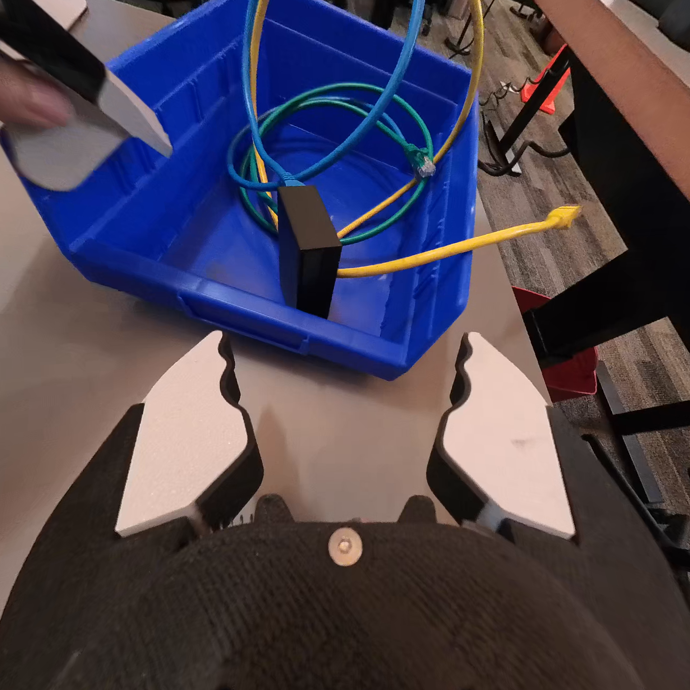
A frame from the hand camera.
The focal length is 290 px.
The distance between the lens and the blue bin at 239,309 is 16.3 cm.
From the viewpoint of this photo, the tabletop at 74,373 is 17.7 cm away.
The direct distance between the point at 65,252 and the tabletop at 74,373 works out to 7.2 cm.
Looking through the camera, the point at 64,458 is about 15.8 cm away.
